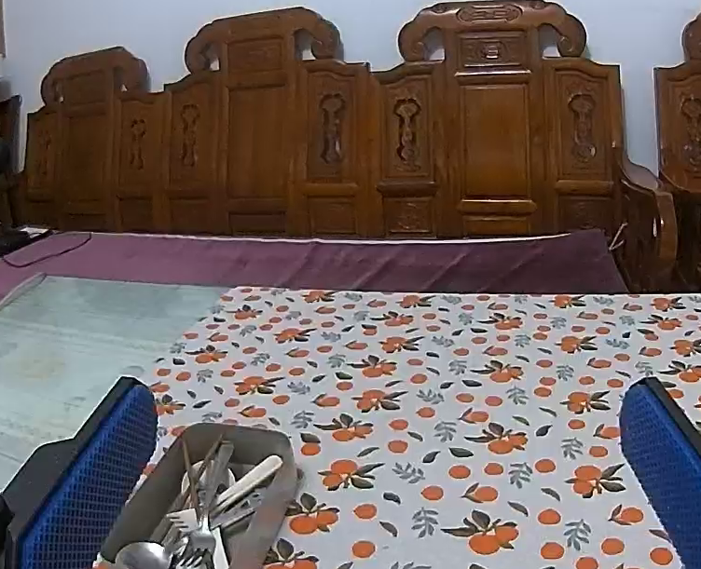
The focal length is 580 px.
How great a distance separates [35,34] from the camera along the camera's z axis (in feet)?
6.25

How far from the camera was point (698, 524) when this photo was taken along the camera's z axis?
0.232 ft

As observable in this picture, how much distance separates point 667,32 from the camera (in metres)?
1.31

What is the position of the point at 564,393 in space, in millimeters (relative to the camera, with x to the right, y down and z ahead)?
(258, 137, 660)

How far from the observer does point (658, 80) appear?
4.393 feet

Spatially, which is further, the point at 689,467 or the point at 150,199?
the point at 150,199

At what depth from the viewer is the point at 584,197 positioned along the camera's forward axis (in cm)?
143.8

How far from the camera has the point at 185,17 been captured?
5.600 ft

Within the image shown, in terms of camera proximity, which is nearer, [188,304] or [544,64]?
[188,304]

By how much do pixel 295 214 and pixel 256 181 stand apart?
0.546 feet

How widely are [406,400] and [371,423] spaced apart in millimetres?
59

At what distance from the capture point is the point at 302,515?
20.64 inches

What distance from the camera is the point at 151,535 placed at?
499 millimetres

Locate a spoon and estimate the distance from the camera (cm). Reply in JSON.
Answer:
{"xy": [145, 558], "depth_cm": 44.8}

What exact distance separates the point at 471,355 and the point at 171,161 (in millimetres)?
1368

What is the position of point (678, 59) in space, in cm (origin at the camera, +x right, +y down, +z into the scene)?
(91.3, -61.5, 132.4)

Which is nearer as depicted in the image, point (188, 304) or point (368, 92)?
point (188, 304)

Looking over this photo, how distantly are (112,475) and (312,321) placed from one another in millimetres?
821
